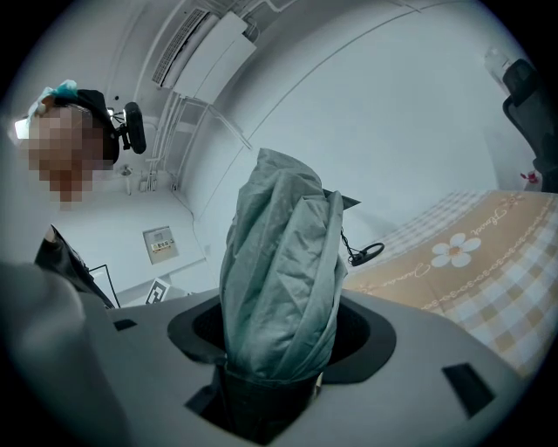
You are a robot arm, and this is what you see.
Q: how far is it the umbrella at (x=283, y=271) to the spot at pixel (x=186, y=116)
(Unit: m)
A: 2.545m.
Q: Please report the distance between the lens and the umbrella at (x=283, y=271). (Unit: m)
A: 0.073m.
Q: Compute the depth of the spot at pixel (x=192, y=116) in camera coordinates. (Unit: m)
A: 1.501m.
Q: Please tell me the depth of the spot at pixel (x=316, y=153) as seen from the camera. (Unit: m)
A: 0.924m.
Q: Seen from the camera, which is farther off, the spot at pixel (x=367, y=180) or the spot at pixel (x=316, y=161)?
A: The spot at pixel (x=316, y=161).
Q: Estimate depth: the spot at pixel (x=186, y=199). (Unit: m)
A: 2.274m.
